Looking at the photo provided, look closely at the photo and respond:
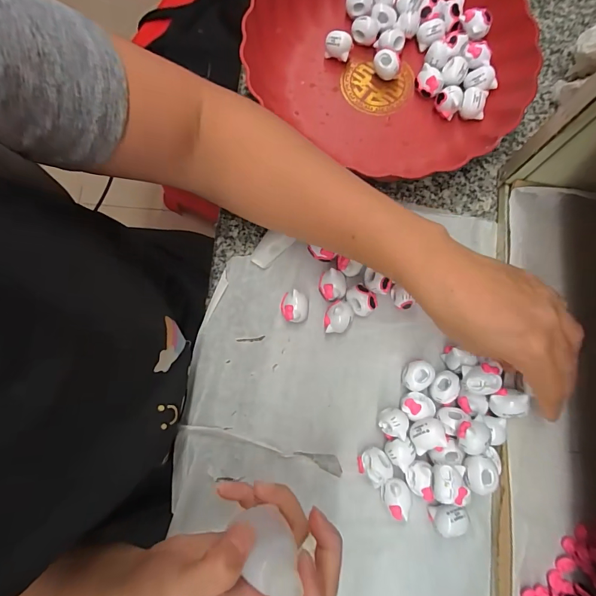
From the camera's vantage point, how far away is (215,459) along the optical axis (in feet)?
0.939

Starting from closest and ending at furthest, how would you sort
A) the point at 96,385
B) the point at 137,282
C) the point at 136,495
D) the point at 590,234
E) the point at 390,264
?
1. the point at 96,385
2. the point at 390,264
3. the point at 137,282
4. the point at 590,234
5. the point at 136,495

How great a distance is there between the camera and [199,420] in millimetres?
290

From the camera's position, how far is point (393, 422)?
26.7 centimetres

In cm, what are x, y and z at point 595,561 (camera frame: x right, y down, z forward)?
(20.2, 17.9, 25.1)

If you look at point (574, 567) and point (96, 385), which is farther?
point (574, 567)

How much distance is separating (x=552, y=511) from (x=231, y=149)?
0.338 metres

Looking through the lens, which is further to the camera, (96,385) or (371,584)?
(371,584)

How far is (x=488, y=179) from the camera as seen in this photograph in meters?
0.334

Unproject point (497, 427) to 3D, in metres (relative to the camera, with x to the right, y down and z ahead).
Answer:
(0.145, 0.094, 0.268)

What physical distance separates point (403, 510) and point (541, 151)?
10.94 inches

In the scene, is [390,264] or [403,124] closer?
[390,264]

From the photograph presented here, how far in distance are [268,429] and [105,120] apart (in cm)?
23.2

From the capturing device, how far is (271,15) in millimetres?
345

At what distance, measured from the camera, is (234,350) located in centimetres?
30.5

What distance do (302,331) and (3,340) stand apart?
19.5 cm

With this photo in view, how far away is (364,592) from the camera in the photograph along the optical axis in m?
0.267

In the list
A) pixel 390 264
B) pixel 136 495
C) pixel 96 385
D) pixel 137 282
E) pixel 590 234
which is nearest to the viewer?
pixel 96 385

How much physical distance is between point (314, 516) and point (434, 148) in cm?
31.4

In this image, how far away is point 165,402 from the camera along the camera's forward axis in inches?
10.09

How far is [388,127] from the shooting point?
34.5cm

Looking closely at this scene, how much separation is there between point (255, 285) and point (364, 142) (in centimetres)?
16.9

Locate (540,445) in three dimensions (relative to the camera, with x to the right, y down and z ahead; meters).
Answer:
(0.181, 0.110, 0.275)
